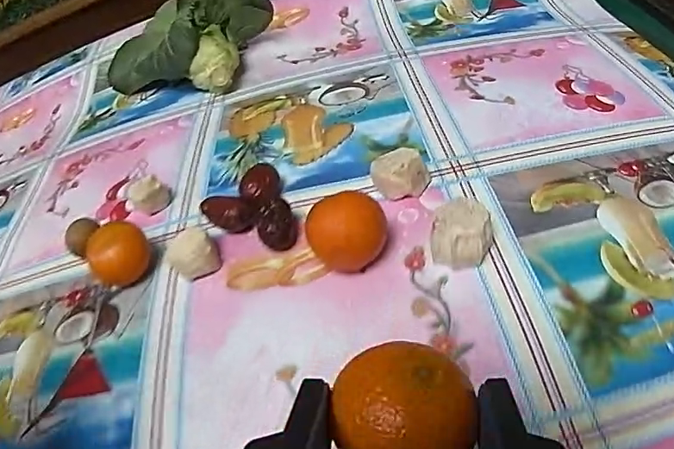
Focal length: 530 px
### The small beige cylindrical fruit chunk located at (461,228) width?
2.4 cm

### The small beige cylindrical fruit chunk located at (461,228) is how far from the orange located at (404,415)?
10.6 cm

### Is the brown fruit located at (232,213) nearer the camera than the small beige cylindrical fruit chunk located at (461,228), or is it the reverse?
the small beige cylindrical fruit chunk

